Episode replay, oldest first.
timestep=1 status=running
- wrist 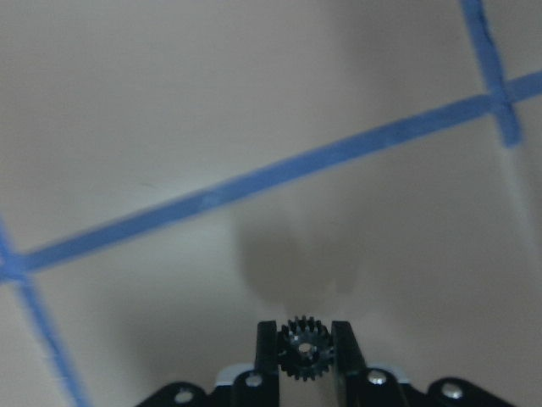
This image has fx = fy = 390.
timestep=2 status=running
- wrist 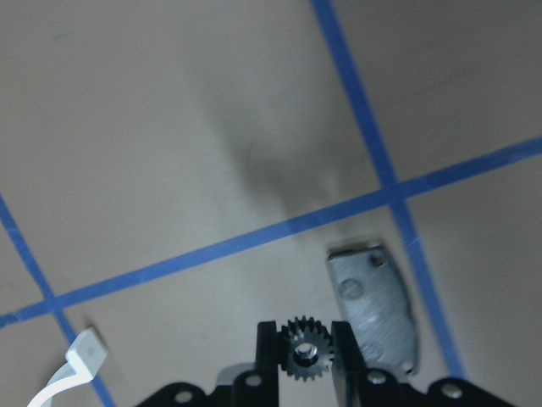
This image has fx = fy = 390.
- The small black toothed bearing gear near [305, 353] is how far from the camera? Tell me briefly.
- Roughly 13.7 centimeters.
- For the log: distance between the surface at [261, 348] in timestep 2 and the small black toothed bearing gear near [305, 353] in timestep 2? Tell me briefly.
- Roughly 1.7 centimeters.
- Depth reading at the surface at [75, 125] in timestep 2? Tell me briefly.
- About 24.0 centimeters.
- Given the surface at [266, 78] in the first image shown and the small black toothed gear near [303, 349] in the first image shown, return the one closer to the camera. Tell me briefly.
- The small black toothed gear near [303, 349] in the first image shown is closest.
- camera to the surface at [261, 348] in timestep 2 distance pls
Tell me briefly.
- Roughly 13.2 centimeters from the viewpoint.
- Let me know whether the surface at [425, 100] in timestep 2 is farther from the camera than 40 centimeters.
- No
